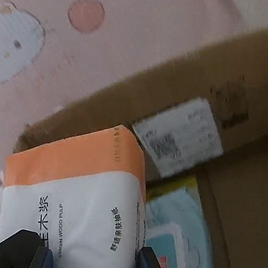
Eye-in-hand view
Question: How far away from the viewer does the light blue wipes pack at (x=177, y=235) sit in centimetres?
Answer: The photo places the light blue wipes pack at (x=177, y=235) at a depth of 24.1 centimeters.

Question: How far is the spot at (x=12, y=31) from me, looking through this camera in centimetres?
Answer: The camera is separated from the spot at (x=12, y=31) by 41.4 centimeters.

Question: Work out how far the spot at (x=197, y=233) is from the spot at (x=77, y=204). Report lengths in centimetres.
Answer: In the real scene, the spot at (x=197, y=233) and the spot at (x=77, y=204) are separated by 16.3 centimeters, point to point.

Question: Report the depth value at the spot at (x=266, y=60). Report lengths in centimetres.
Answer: The depth of the spot at (x=266, y=60) is 21.5 centimeters.

